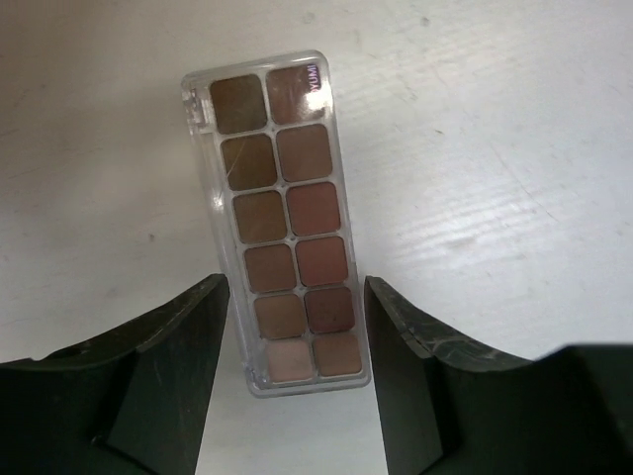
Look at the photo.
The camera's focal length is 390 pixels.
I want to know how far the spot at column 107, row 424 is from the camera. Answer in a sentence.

The camera sees the spot at column 107, row 424 at a depth of 6 cm.

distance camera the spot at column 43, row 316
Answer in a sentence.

The camera sees the spot at column 43, row 316 at a depth of 17 cm.

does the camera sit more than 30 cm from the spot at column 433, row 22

No.

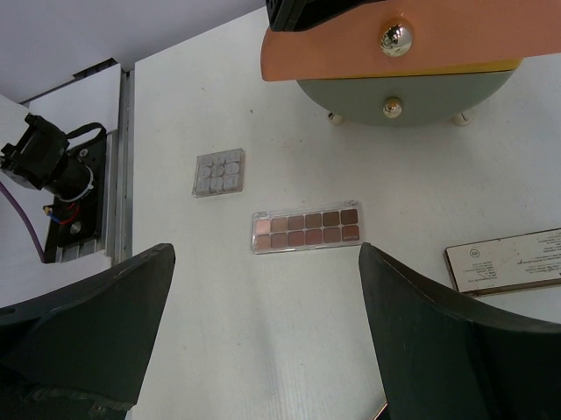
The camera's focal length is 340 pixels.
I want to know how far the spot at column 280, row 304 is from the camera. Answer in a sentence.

The camera sees the spot at column 280, row 304 at a depth of 38 cm.

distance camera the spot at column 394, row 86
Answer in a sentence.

The camera sees the spot at column 394, row 86 at a depth of 36 cm.

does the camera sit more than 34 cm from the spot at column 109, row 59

Yes.

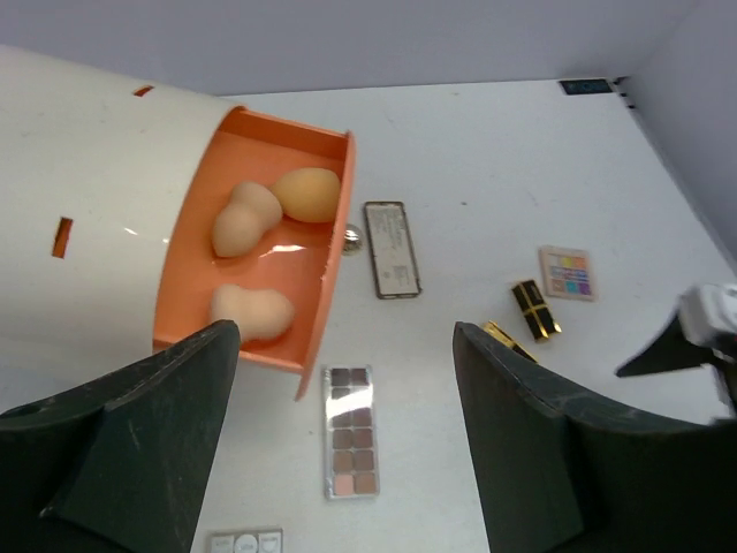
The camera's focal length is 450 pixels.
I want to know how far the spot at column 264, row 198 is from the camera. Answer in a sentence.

The camera sees the spot at column 264, row 198 at a depth of 31 cm.

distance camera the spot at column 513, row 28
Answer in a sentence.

The camera sees the spot at column 513, row 28 at a depth of 65 cm.

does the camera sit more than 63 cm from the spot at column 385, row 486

No.

